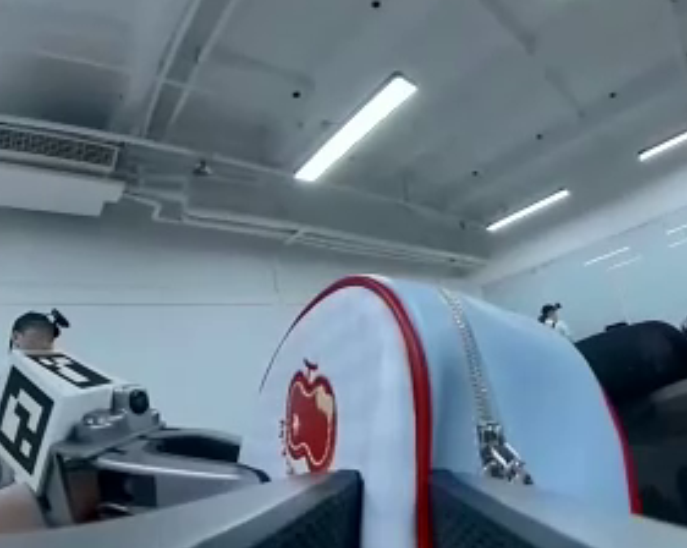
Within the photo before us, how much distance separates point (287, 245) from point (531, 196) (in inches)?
149.86

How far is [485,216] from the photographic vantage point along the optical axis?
5.78 meters

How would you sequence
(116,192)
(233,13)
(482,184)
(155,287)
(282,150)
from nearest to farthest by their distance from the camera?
(233,13)
(116,192)
(155,287)
(282,150)
(482,184)

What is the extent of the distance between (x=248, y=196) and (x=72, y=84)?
6.142ft

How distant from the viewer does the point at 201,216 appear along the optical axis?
3.14 metres

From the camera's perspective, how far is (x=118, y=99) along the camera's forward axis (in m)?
2.59

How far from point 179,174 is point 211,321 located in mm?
1367

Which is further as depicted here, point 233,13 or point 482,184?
point 482,184

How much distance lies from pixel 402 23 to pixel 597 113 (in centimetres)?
303.2

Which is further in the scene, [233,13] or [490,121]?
[490,121]

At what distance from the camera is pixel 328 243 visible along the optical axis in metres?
4.21

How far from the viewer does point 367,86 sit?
324.1 centimetres

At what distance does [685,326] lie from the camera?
3.10 m

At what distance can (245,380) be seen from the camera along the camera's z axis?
11.363 feet

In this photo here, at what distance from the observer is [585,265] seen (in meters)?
4.74

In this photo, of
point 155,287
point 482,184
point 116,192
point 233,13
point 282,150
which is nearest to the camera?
point 233,13

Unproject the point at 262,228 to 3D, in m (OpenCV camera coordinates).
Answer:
(-0.801, -0.447, 3.663)

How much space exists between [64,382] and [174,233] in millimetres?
3638

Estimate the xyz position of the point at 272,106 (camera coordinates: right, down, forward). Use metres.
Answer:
(-0.671, -1.536, 3.277)

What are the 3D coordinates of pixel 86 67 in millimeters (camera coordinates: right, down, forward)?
(-1866, -1475, 2254)

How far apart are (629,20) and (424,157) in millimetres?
2748

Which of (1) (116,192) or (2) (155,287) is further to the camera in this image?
(2) (155,287)

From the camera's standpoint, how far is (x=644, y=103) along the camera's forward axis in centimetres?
352.2
